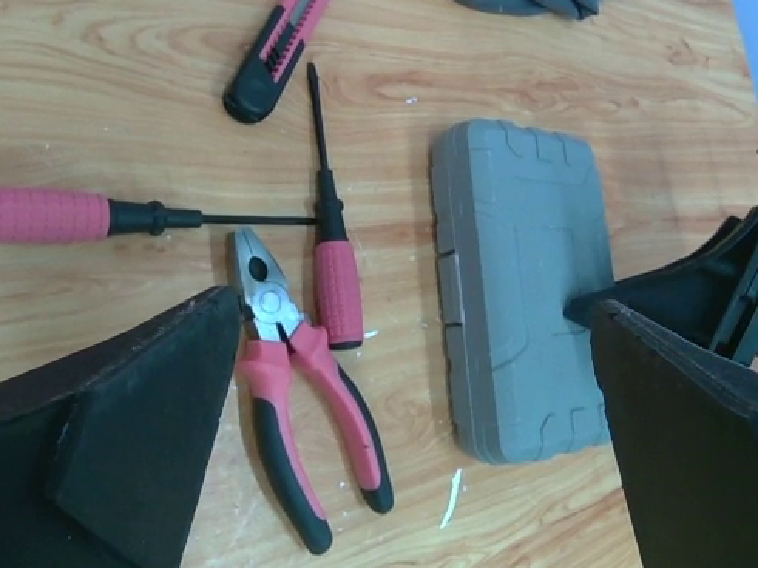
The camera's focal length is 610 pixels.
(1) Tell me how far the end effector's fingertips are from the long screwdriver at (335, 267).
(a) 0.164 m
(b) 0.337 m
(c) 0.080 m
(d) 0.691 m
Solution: (a)
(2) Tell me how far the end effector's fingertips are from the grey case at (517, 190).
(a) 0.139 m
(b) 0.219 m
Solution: (b)
